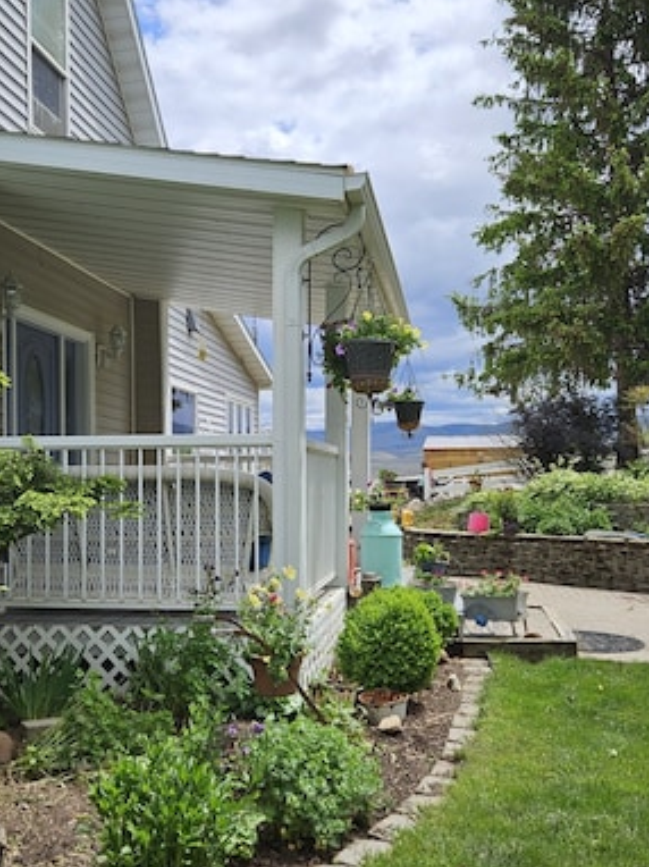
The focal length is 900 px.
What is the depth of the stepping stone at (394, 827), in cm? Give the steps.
Edge pixels: (376, 839), (410, 815)
Actual size ≈ 16.7 cm
Size in the image = √((410 - 376)² + (839 - 815)²) = 42 px
Distance from the camera = focal length × actual size / size in the image = 900 × 16.7 / 42 = 357.9 cm
